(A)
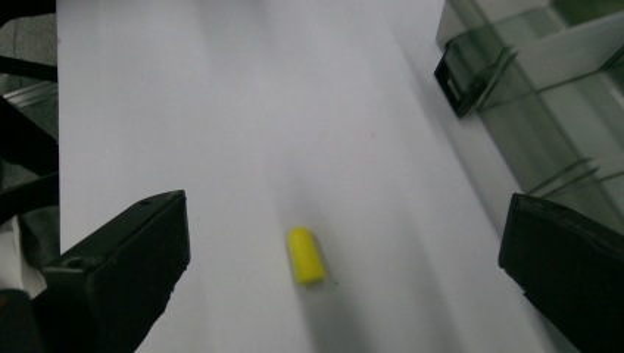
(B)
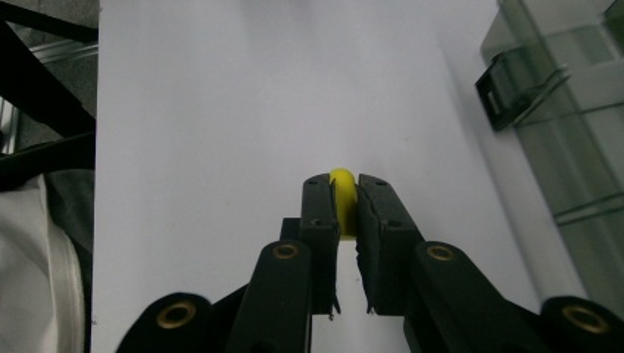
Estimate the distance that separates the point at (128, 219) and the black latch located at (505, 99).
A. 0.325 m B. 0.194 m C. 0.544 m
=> B
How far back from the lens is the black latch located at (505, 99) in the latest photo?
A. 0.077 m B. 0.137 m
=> B
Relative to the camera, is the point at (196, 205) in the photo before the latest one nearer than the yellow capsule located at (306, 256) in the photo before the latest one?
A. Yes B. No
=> B
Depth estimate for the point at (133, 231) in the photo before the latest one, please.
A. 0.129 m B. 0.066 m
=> B
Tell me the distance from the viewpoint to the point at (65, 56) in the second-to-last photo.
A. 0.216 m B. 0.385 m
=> A
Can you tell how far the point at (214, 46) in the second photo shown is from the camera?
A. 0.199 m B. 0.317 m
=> A
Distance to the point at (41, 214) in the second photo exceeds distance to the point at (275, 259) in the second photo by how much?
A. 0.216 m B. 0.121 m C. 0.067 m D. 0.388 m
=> A
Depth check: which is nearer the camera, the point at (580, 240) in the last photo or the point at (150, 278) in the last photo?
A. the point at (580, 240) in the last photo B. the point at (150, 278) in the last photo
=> A
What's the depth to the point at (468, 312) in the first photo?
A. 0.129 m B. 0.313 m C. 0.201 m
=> A
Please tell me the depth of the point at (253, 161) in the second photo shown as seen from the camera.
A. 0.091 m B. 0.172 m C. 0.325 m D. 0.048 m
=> B
